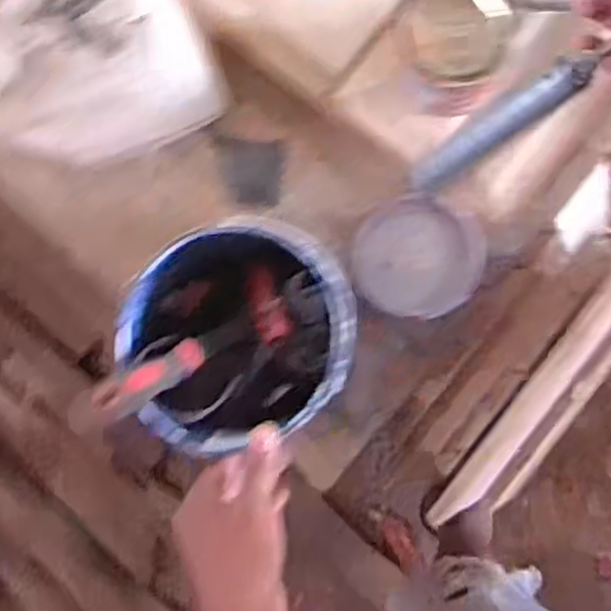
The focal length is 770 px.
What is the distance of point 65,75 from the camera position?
585 millimetres

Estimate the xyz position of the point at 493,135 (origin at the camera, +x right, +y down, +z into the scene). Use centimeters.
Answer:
(10.9, -9.8, 42.6)

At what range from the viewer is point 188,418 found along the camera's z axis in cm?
65.9

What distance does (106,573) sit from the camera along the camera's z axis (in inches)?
63.12

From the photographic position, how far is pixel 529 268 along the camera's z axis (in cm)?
79.3

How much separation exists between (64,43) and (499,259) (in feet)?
1.55

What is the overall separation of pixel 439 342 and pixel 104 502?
99.0cm

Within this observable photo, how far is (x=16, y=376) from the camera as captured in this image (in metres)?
1.59

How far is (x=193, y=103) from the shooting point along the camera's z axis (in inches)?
27.58

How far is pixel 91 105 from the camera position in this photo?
0.65m

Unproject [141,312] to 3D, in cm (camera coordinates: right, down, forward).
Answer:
(-13.3, 0.0, 66.6)

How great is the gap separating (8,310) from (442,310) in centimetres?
122.0

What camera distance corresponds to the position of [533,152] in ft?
2.44

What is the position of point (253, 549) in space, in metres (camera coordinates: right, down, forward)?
(-0.032, 0.160, 0.582)

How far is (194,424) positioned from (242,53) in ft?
1.25

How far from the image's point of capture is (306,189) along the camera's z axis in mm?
840

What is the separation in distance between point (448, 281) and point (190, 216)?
33.4 centimetres
